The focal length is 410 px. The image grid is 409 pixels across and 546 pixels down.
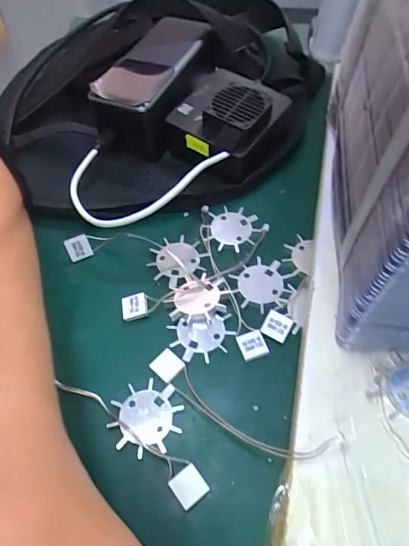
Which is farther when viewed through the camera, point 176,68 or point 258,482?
point 176,68

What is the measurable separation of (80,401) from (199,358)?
2.83 inches

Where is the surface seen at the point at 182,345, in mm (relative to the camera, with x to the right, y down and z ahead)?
(-13, 44, 250)

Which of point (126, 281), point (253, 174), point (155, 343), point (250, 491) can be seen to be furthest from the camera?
point (253, 174)

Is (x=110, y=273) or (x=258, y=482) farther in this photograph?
(x=110, y=273)

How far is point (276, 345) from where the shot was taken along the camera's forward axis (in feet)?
0.823

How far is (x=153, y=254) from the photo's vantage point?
28.9 centimetres

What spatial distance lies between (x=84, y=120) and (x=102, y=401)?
0.237 m

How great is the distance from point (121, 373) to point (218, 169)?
0.522ft

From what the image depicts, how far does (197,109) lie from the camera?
1.042 ft

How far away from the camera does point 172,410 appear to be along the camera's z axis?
22.9cm

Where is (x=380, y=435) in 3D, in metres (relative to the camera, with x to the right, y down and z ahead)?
(0.084, 0.078, 0.199)

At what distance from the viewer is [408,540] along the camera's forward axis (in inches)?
6.90

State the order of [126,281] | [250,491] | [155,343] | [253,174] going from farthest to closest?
[253,174], [126,281], [155,343], [250,491]

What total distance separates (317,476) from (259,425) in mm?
45

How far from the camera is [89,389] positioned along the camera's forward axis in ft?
0.781

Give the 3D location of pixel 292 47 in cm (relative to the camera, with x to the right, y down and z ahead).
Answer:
(8.2, -21.0, 38.7)

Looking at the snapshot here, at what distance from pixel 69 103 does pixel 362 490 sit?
0.352 meters

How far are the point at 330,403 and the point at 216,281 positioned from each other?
0.102m

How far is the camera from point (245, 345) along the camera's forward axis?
24.9 centimetres

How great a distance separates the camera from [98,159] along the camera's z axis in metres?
0.329

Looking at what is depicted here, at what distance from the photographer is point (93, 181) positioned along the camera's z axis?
33.0cm
